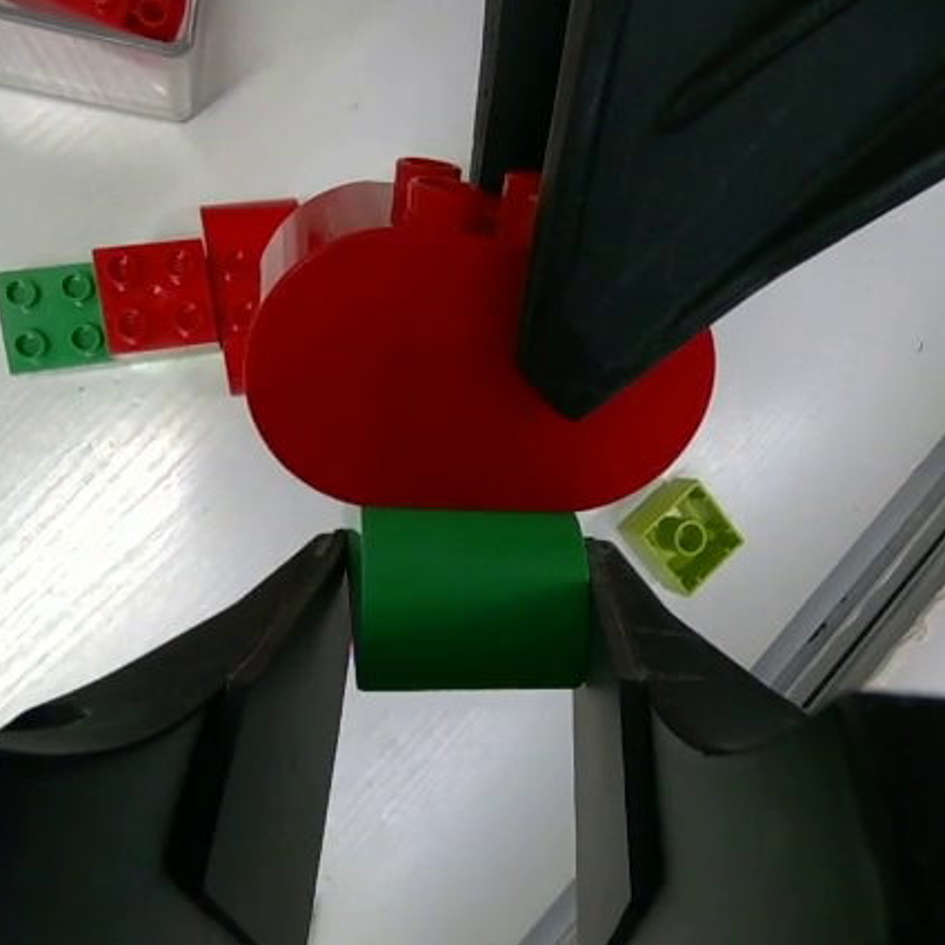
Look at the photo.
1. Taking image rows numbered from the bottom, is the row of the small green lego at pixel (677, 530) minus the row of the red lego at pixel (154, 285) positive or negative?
negative
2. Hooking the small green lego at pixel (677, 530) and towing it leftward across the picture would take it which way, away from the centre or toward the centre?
toward the centre
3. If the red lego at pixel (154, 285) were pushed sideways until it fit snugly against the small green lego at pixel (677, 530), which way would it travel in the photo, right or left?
right
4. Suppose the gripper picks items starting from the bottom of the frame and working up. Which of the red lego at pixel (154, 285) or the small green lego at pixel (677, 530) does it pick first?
the small green lego
